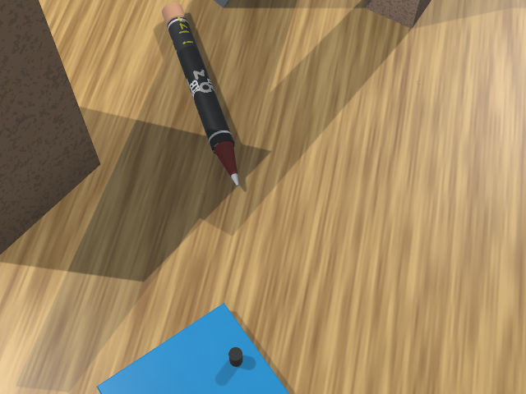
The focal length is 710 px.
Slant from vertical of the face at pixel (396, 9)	0°
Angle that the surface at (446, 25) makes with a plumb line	90°
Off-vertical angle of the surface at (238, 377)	90°
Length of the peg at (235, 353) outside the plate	0.9 centimetres
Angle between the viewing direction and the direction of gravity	29°
